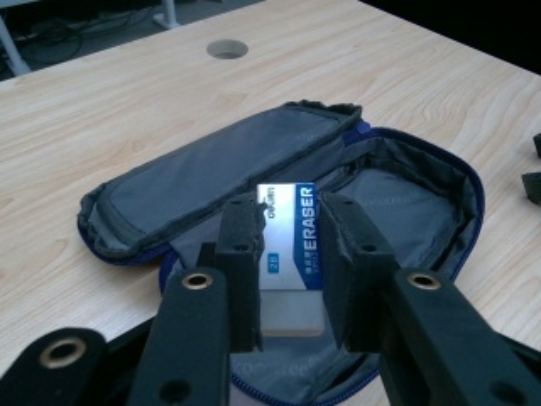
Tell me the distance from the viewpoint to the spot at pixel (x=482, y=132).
about 14.2 in
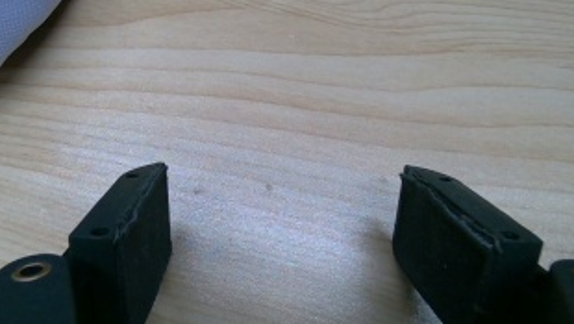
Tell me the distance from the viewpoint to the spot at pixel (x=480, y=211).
about 2.8 in
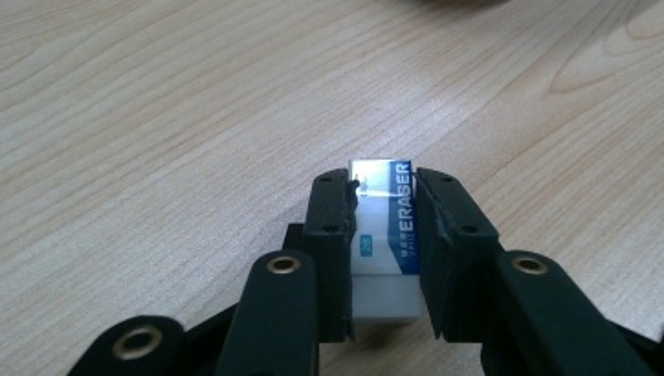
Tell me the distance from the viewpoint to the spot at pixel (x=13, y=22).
about 6.2 in
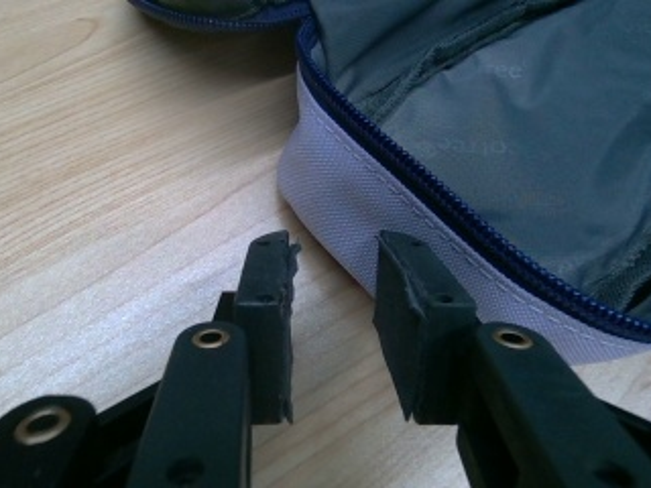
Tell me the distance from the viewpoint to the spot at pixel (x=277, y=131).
about 6.0 in
